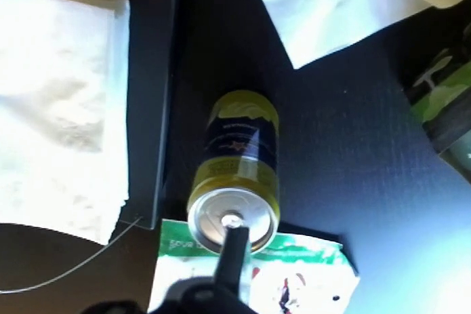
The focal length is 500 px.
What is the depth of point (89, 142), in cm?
32.2
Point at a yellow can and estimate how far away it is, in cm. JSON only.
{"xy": [234, 194], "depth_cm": 29.6}
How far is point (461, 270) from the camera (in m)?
0.534
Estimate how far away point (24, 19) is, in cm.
28.8
